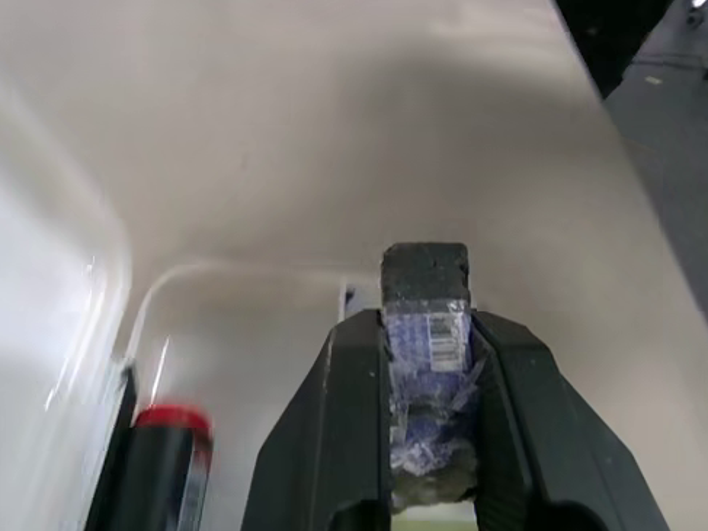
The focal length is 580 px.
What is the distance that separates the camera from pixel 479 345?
0.266 ft

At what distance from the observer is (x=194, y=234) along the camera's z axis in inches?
6.93

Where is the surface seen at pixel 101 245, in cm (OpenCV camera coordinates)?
(-7.3, -0.6, 17.0)

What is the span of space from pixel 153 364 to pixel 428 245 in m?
0.089

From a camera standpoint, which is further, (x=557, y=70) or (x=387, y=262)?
(x=557, y=70)

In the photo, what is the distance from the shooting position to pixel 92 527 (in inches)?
5.01

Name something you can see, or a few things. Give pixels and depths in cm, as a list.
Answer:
- blue-and-white label (429, 361): 8.1 cm

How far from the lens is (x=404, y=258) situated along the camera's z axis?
98mm

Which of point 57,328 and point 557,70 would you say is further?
point 557,70

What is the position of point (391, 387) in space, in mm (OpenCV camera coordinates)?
(5, 17, 81)

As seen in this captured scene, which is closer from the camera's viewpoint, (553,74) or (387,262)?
(387,262)

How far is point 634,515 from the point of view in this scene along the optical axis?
0.191 feet

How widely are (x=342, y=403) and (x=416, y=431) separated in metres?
0.015

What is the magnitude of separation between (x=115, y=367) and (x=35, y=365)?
20 mm

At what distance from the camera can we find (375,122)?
0.221 metres

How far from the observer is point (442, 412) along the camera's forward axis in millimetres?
79

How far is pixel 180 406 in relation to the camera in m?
0.145
